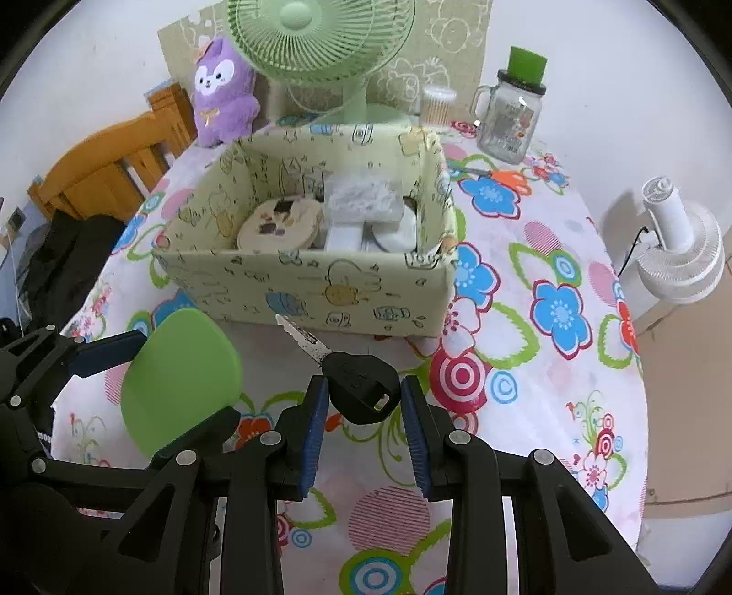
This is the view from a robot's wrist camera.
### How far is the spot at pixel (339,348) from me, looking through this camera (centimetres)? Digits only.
21.9

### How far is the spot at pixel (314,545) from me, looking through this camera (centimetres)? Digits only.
14.9

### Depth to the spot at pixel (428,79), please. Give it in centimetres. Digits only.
35.3

